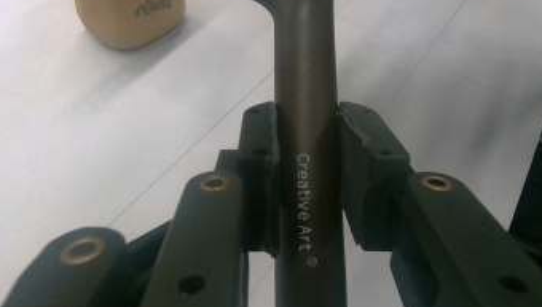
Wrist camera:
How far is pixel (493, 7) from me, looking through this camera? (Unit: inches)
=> 13.8
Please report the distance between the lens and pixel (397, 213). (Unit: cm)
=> 8.1
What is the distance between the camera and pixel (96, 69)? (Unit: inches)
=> 11.0
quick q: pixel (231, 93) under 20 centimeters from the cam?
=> No
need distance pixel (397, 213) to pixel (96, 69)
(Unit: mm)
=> 272
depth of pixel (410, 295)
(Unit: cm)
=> 7.4
